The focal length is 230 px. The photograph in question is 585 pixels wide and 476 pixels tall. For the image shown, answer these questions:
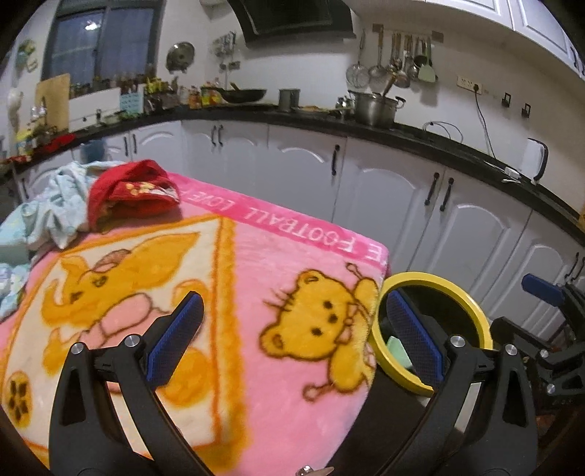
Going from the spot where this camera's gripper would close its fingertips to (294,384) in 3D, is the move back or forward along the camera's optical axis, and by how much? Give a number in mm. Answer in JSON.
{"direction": "forward", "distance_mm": 58}

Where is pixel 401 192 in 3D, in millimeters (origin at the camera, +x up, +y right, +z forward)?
(147, 403, 753)

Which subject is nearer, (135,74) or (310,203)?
(310,203)

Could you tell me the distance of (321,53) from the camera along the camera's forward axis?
44.20 inches

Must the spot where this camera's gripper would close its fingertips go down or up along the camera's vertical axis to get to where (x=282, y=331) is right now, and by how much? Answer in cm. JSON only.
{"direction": "down", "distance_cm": 8.0}

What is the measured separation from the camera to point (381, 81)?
102.0cm

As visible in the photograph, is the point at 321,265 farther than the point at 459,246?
No

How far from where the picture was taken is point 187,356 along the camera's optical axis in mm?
198

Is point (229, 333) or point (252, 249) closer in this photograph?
point (229, 333)

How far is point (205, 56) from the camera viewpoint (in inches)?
62.80

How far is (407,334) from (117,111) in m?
2.090

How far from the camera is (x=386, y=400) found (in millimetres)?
208

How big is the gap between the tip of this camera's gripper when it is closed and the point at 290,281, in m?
0.190

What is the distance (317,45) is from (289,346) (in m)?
1.636

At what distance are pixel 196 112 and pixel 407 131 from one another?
4.283 ft

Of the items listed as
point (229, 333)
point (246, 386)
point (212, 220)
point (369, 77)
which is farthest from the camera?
point (369, 77)

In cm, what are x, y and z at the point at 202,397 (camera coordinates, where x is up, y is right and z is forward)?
(-15.8, -8.7, 16.1)

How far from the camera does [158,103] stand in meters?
1.432

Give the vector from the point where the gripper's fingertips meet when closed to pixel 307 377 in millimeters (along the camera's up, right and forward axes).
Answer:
(-113, 16, 66)

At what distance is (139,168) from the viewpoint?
390 millimetres

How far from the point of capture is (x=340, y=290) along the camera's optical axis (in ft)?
1.014

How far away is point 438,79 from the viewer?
2.692ft

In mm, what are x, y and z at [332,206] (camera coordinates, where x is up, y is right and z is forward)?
(113, 172, 958)

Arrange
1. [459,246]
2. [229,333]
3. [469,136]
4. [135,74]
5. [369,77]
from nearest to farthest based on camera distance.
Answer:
[229,333] < [459,246] < [469,136] < [369,77] < [135,74]

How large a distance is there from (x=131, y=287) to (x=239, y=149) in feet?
3.392

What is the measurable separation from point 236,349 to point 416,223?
0.779 metres

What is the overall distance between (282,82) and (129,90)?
4.287 ft
